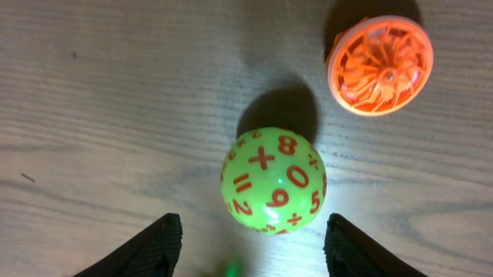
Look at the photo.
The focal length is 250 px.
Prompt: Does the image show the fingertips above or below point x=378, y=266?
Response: above

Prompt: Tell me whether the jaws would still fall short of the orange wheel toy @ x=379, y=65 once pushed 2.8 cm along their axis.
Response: yes

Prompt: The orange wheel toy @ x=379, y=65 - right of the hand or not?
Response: yes

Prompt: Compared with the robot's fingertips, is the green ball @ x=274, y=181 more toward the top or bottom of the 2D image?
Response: top

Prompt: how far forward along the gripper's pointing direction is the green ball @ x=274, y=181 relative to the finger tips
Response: approximately 3.4 cm

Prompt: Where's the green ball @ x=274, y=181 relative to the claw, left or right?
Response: right

